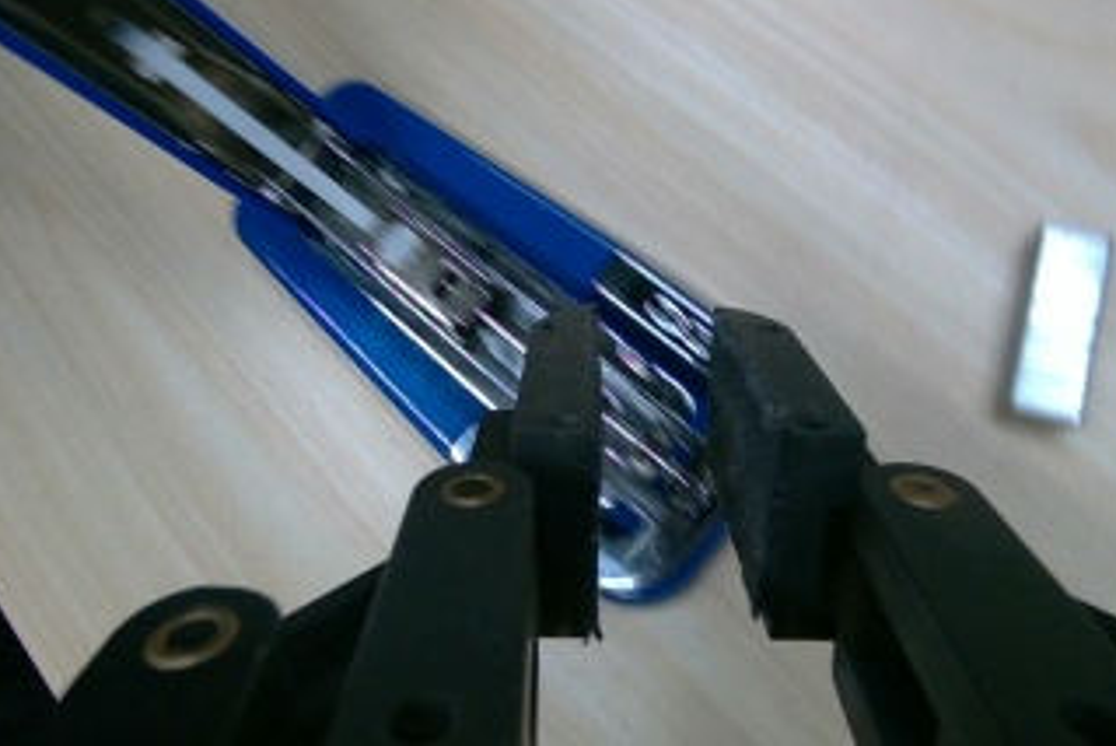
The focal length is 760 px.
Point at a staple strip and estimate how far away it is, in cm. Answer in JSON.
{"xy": [1061, 320], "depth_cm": 14.0}
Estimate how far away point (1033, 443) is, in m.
0.143
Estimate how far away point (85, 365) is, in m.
0.189
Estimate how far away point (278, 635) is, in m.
0.061
